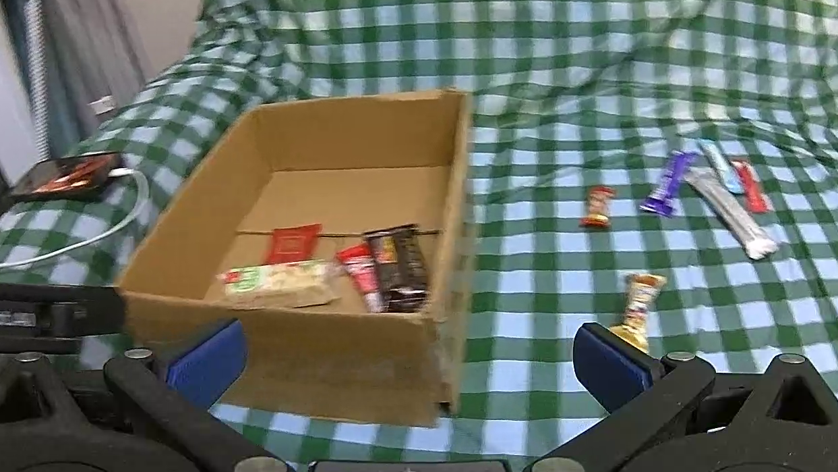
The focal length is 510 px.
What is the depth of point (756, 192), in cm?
51.1
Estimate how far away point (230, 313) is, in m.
0.34
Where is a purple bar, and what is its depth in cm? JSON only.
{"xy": [660, 202], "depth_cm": 52.8}
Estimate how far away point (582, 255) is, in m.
0.50
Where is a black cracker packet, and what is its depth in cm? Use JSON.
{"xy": [394, 248], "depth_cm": 48.0}
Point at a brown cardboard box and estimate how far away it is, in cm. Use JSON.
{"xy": [353, 165], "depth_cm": 65.4}
